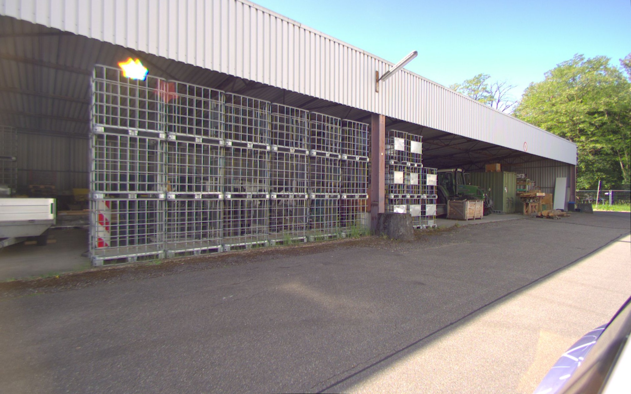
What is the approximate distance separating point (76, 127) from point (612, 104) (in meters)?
56.4

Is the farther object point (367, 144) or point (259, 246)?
point (367, 144)

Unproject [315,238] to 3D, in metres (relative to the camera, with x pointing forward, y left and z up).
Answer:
(9.09, -0.12, -1.21)

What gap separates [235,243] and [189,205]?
154 cm

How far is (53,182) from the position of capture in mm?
16537

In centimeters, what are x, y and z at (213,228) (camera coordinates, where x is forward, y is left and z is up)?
(773, 232, -81)

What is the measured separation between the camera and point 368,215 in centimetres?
1116

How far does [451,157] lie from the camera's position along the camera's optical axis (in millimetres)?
32298

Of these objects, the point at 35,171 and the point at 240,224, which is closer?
the point at 240,224

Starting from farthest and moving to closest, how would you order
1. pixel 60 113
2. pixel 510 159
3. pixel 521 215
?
pixel 510 159 → pixel 521 215 → pixel 60 113

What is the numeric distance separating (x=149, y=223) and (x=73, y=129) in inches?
498

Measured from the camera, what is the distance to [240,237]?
27.4 feet

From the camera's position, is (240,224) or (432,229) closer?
(240,224)

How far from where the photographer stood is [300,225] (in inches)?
361

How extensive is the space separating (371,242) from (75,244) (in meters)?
7.54

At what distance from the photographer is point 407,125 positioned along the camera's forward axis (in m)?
19.4

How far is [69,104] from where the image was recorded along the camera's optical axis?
13275mm

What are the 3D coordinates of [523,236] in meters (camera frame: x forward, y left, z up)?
(10.74, -7.00, -1.38)

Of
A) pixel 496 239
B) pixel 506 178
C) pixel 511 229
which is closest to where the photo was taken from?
pixel 496 239

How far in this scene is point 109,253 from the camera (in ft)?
20.7

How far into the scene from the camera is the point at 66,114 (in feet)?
46.9

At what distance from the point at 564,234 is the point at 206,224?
11955mm

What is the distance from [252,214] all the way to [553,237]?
966 cm
